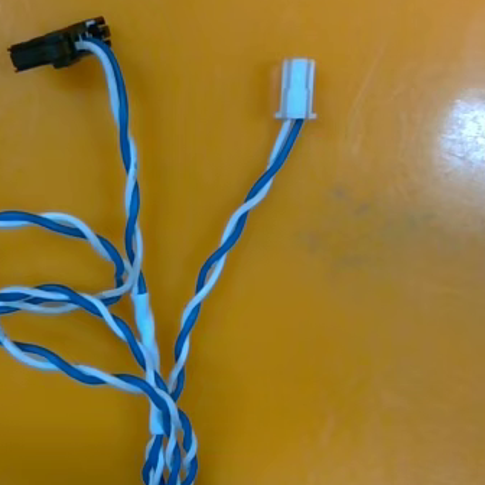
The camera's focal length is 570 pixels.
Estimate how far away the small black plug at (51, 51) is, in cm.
7.9
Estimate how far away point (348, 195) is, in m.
0.088
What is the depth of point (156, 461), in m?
0.097
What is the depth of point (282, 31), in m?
0.082
